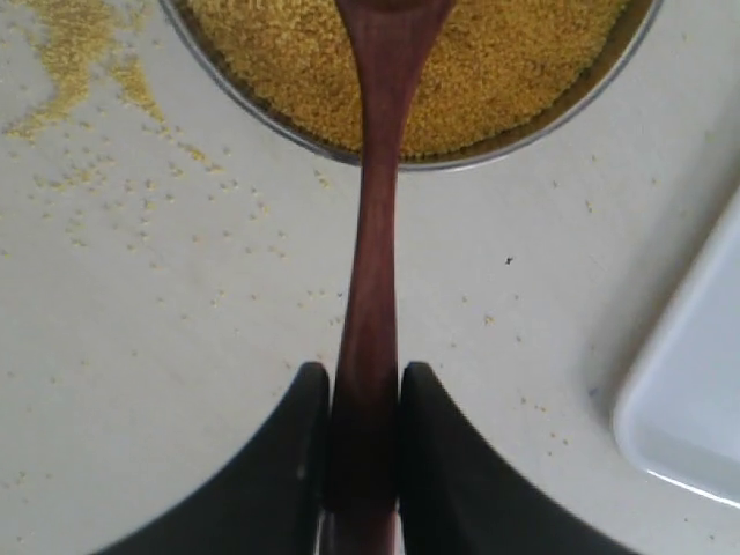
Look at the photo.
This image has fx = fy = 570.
> Q: distance between the point at 204,215 and the point at 213,175, in meters? Digits only.
0.016
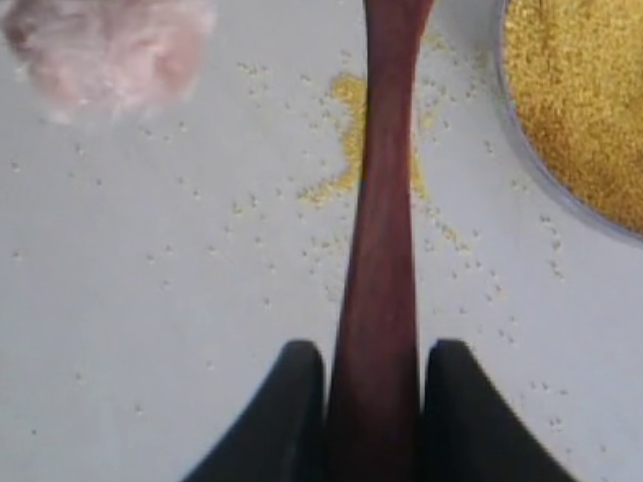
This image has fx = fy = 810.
> Q: distance between the point at 35,282 and the point at 27,174, in meters? Digits only.
0.044
